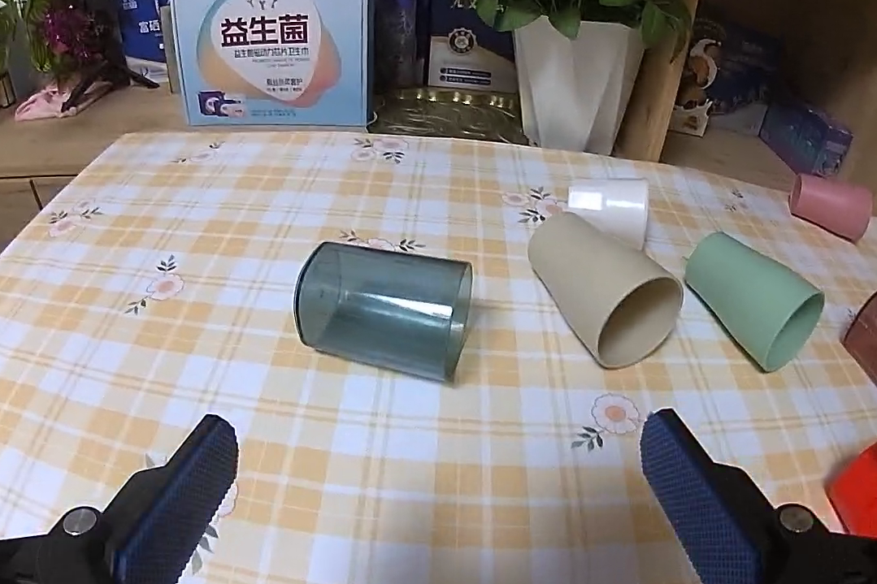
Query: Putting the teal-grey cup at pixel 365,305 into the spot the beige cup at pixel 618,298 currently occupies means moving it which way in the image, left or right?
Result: right
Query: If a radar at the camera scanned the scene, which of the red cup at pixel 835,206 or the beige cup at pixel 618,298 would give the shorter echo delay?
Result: the beige cup
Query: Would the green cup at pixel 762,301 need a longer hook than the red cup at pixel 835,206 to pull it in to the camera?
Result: no
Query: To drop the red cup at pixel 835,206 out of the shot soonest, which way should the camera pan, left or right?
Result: left
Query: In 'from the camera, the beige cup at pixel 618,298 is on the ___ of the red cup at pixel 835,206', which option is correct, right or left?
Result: left
